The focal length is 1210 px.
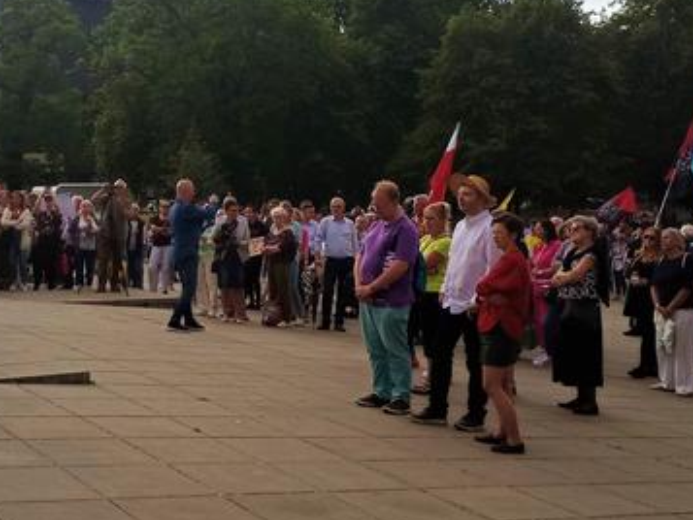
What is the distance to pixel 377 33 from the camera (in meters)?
52.7

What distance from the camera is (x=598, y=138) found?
50.1 m

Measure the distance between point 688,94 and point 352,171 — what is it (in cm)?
1542

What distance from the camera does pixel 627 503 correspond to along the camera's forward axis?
7859mm

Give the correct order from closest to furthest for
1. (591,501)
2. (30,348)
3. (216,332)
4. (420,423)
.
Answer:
(591,501)
(420,423)
(30,348)
(216,332)

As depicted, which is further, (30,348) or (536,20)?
(536,20)

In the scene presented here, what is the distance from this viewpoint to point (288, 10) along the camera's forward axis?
49243mm

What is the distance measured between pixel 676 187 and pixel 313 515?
20.9m

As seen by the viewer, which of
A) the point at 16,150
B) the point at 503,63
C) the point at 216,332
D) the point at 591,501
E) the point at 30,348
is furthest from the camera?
the point at 16,150

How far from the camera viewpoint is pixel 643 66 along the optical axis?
55222 millimetres

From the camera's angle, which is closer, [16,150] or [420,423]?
[420,423]

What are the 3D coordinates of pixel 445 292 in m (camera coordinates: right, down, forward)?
(0.80, 0.26, 9.84)

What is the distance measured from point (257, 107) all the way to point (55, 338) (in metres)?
37.0

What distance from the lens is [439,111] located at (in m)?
48.7

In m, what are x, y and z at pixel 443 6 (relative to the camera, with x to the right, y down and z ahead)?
(4.32, -11.30, 54.02)

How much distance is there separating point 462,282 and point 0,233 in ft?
42.9

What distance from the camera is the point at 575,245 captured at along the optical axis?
1244cm

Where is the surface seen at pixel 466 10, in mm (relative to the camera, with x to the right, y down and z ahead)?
(4946, -10268, 49890)

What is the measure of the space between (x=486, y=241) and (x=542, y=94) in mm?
39425

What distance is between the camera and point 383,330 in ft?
33.4

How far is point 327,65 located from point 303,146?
3.89 meters

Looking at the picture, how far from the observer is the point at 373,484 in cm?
753

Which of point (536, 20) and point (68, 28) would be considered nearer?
point (536, 20)
